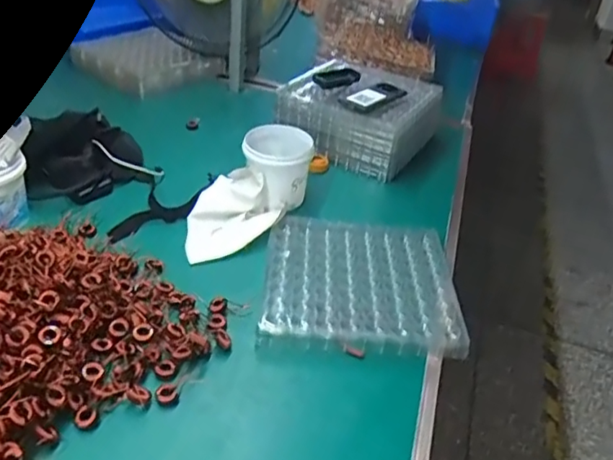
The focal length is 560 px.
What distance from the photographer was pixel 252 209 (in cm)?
96.6

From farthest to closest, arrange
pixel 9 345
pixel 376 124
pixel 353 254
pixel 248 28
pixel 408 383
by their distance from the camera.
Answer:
pixel 248 28 → pixel 376 124 → pixel 353 254 → pixel 408 383 → pixel 9 345

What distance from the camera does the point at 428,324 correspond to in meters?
0.78

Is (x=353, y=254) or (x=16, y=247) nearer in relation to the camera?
(x=16, y=247)

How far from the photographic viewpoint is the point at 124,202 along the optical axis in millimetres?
1024

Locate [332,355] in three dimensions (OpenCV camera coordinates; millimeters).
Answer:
(35, 166, 744)

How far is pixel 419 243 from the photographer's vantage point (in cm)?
93.9

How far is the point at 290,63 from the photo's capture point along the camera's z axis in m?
1.62

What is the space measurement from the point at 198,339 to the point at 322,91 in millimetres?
630

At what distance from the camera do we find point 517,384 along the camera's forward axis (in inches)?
65.03

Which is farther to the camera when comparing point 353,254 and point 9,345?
point 353,254

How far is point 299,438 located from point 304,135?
20.58 inches

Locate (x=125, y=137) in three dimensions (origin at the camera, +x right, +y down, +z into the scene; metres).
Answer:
(-0.344, -0.176, 1.070)

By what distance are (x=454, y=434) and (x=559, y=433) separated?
0.30 metres

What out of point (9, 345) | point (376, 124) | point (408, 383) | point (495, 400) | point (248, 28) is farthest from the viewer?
point (495, 400)

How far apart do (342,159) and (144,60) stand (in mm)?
608

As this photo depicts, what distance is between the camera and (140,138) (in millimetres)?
1262

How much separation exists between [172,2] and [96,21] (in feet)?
0.92

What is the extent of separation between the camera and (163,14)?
1415 mm

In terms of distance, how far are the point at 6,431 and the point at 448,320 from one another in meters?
0.56

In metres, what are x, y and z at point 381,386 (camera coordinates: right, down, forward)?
(0.096, 0.202, 0.727)

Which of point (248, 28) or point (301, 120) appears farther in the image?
point (248, 28)

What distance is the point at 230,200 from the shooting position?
991 millimetres
